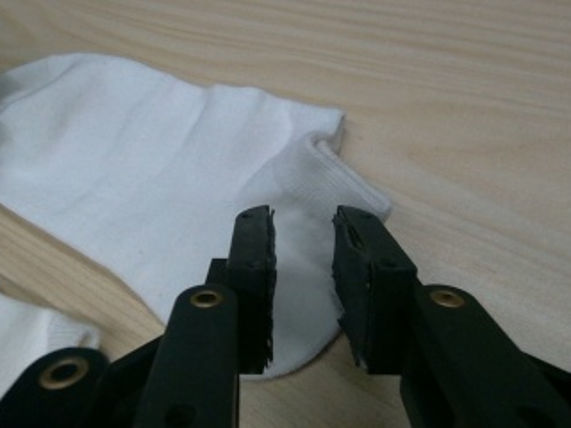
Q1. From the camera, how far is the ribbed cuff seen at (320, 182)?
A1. Roughly 10.9 cm from the viewpoint.

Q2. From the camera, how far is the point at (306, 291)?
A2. Roughly 9.5 cm from the viewpoint.

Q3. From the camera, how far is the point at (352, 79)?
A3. Roughly 15.2 cm from the viewpoint.

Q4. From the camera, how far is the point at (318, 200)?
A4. Roughly 10.8 cm from the viewpoint.

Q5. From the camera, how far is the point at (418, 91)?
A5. Roughly 14.4 cm from the viewpoint.

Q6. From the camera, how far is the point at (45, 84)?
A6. Roughly 16.9 cm from the viewpoint.

